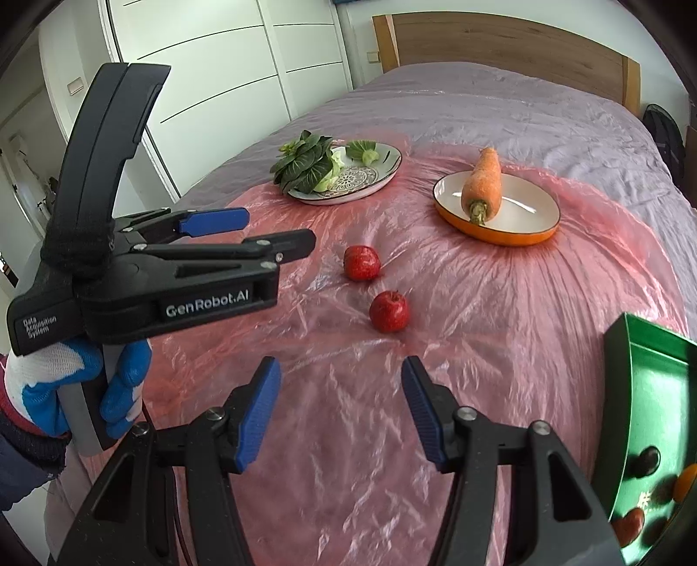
Which side of the glove would you tap to send it toward the middle of the picture, right or left?
Options: right | left
left
Cutting the print down the middle and keeping only the right piece, would you still have most of the glove?
Options: no | yes
no
